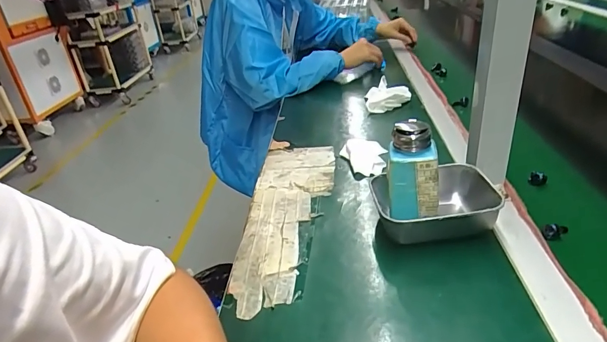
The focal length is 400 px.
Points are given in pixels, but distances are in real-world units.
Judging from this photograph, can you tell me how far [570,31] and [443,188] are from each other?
173.5 centimetres

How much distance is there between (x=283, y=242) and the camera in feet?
1.598

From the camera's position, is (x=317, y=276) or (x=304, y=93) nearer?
(x=317, y=276)

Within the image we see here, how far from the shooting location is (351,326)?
0.373 metres

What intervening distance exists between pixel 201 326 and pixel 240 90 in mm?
797

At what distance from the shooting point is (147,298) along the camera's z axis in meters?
0.340

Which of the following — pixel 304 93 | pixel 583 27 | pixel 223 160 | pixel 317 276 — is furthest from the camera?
pixel 583 27

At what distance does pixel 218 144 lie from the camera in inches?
45.78

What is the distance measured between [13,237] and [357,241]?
33.8 cm

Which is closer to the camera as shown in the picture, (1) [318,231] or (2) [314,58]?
(1) [318,231]

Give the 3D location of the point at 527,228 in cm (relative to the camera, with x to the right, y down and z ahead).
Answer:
(25.7, 6.6, 46.5)

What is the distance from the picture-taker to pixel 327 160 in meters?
0.667

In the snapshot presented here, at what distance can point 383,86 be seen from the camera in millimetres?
858

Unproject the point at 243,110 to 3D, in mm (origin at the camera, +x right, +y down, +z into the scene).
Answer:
(-167, -167, 1118)

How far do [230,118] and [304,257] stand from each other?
765 mm

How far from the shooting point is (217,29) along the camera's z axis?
40.58 inches

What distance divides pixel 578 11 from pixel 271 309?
1992mm

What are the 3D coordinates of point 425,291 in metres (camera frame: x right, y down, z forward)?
(0.123, 0.121, 0.406)

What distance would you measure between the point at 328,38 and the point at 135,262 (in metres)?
1.112

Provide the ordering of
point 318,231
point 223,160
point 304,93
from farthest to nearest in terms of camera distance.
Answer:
point 223,160 → point 304,93 → point 318,231

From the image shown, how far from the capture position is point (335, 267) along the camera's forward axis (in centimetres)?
44.4

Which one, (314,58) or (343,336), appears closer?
(343,336)

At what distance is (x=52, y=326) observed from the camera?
0.848 ft
